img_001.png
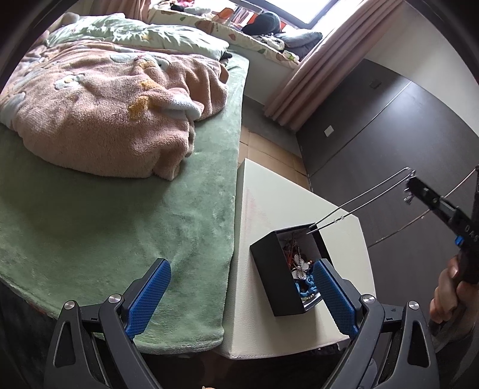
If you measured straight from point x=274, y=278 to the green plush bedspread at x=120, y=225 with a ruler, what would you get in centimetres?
21.0
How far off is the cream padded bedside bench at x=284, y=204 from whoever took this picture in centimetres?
37.0
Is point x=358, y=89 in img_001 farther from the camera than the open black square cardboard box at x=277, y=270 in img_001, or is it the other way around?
point x=358, y=89 in img_001
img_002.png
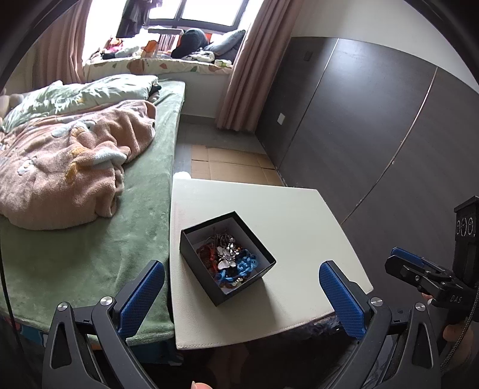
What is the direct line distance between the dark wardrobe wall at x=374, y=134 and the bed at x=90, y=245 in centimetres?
104.5
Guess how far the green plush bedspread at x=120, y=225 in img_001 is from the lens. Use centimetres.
19.1
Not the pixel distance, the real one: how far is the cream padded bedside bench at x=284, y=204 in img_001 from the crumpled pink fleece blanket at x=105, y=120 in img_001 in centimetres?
34.6
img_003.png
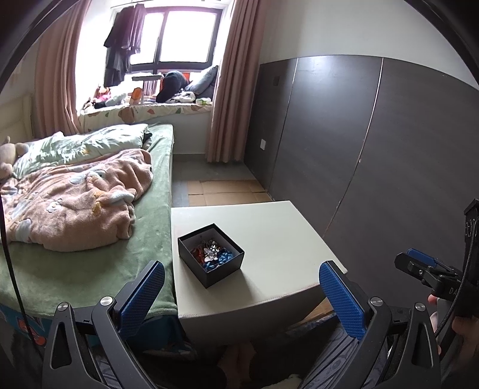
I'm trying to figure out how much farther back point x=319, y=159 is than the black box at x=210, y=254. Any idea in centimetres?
56.9
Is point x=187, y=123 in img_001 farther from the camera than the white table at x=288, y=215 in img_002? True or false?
False.
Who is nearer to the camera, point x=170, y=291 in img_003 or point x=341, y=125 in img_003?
point x=170, y=291 in img_003
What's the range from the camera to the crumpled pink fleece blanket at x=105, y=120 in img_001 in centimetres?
16.2
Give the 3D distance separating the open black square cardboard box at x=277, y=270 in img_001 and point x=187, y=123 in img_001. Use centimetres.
26.1
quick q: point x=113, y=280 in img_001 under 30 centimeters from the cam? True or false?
True.
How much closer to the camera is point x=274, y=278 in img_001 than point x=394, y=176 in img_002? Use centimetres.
33.1
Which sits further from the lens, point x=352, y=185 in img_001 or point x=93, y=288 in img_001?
point x=352, y=185 in img_001
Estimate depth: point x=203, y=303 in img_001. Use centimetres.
19.4
